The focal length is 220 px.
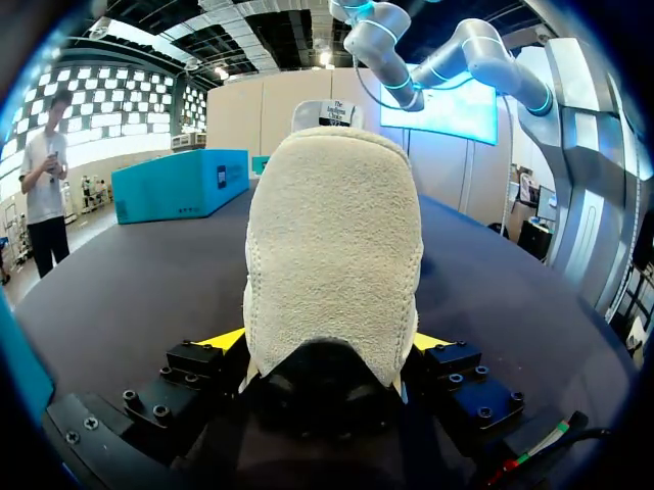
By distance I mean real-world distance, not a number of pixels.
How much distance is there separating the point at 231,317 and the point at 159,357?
69 mm

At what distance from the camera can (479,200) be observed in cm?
211.9

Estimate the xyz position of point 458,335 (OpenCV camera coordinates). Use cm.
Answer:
(10.5, 6.7, 13.8)

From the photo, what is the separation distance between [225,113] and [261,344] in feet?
9.24

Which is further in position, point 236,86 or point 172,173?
point 236,86

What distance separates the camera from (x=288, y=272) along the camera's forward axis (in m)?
0.06

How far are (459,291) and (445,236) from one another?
0.583ft

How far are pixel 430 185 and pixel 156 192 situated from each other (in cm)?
241.4

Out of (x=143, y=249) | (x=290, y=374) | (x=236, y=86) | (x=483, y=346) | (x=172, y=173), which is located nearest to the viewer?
(x=290, y=374)

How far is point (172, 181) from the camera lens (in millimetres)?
348

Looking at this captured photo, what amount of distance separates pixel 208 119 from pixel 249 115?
606 mm

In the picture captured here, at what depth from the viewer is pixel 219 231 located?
1.075 feet

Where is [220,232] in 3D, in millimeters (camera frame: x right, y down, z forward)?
(-171, -29, 324)

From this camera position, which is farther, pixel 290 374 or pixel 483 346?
pixel 483 346

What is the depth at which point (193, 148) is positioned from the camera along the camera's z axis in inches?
131.60

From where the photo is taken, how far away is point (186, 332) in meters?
0.13

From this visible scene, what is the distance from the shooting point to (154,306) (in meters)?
0.15

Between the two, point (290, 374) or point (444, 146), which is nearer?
point (290, 374)

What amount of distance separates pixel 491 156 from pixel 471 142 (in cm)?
39.3

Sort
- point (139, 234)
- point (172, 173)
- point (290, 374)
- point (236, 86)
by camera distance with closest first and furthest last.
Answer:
point (290, 374)
point (139, 234)
point (172, 173)
point (236, 86)

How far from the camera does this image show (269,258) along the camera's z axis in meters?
0.06

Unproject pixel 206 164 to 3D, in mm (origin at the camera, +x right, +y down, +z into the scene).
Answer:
(-239, -173, 367)

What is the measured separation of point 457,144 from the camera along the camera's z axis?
6.132ft
